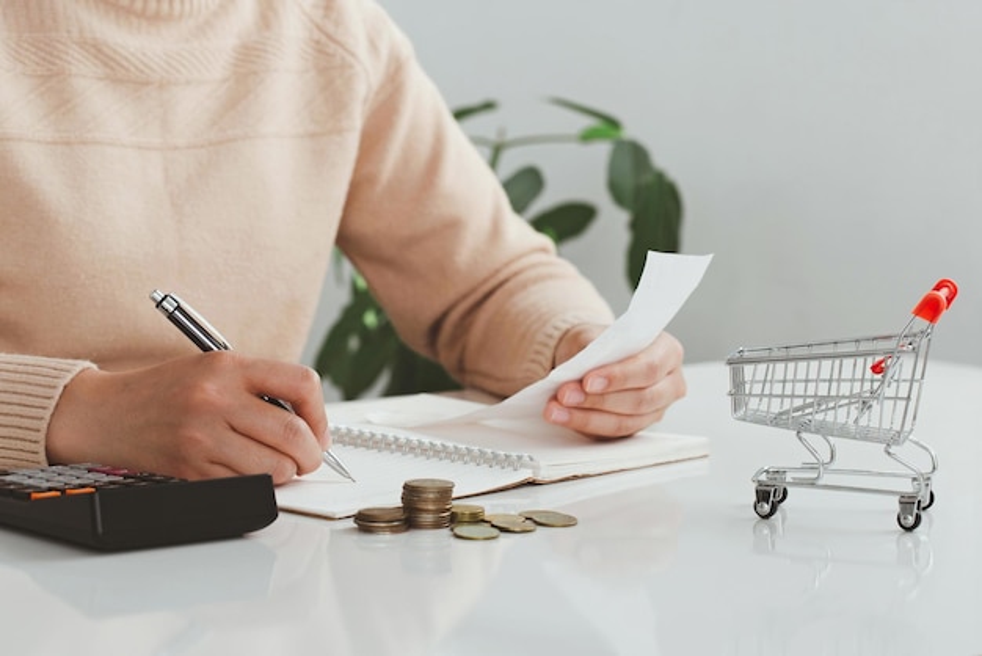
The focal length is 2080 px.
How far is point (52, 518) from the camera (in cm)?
89.6
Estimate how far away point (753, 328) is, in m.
2.169
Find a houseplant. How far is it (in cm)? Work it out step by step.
Pixel: (562, 223)
Edges: (320, 374), (647, 151)
Apparent size = √((647 − 320)² + (374 − 151)²) = 396 px
Real size ≈ 39.8 cm
Depth = focal length × real size / apparent size = 2080 × 39.8 / 396 = 209.1 cm
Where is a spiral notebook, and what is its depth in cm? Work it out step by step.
Pixel: (458, 454)
Edges: (276, 488), (706, 441)
Apparent size = √((706 − 276)² + (488 − 441)²) = 433 px
Real size ≈ 22.6 cm
Depth = focal length × real size / apparent size = 2080 × 22.6 / 433 = 108.6 cm
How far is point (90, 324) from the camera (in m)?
1.241
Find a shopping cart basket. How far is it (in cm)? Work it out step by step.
Pixel: (843, 408)
Edges: (755, 474), (921, 377)
Apparent size = √((921 − 755)² + (474 − 377)²) = 192 px
Real size ≈ 8.9 cm
Depth = focal length × real size / apparent size = 2080 × 8.9 / 192 = 96.4 cm
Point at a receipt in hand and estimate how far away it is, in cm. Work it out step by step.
Pixel: (615, 339)
Edges: (430, 424), (709, 258)
Apparent size = √((709 − 430)² + (424 − 258)²) = 325 px
Real size ≈ 16.9 cm
Depth = focal length × real size / apparent size = 2080 × 16.9 / 325 = 108.2 cm
